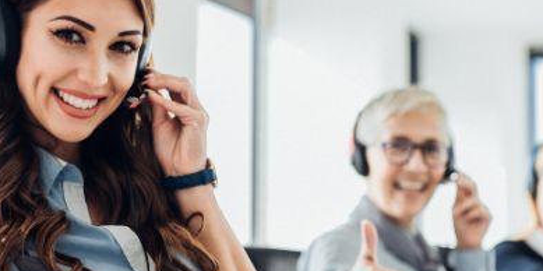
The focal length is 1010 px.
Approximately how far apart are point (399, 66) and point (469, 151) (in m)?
1.63

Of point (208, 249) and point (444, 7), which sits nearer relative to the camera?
point (208, 249)

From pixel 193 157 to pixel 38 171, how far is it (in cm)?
21

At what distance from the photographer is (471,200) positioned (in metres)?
2.26

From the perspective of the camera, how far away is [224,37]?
4.90m

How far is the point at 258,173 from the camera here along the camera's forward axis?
4962mm

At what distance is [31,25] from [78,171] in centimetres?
19

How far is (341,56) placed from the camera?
5.27 meters

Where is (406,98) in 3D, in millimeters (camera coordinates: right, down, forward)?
(297, -81, 2231)

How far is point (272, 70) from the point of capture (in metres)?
5.23

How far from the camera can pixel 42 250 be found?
3.76 feet

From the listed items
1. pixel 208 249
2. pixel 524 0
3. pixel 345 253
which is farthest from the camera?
pixel 524 0

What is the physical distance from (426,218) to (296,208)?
5.13 ft

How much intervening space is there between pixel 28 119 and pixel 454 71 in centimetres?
587

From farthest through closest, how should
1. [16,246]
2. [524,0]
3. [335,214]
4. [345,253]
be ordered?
1. [524,0]
2. [335,214]
3. [345,253]
4. [16,246]

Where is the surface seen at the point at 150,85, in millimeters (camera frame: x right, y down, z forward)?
(-164, -67, 1361)

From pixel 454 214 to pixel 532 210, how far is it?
2.09 feet

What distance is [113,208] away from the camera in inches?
51.8

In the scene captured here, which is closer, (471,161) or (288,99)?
(288,99)

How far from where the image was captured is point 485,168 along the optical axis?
675cm

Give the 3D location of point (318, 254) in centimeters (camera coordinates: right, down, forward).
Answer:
(9, 23, 198)

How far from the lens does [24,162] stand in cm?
123

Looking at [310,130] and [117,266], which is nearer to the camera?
[117,266]
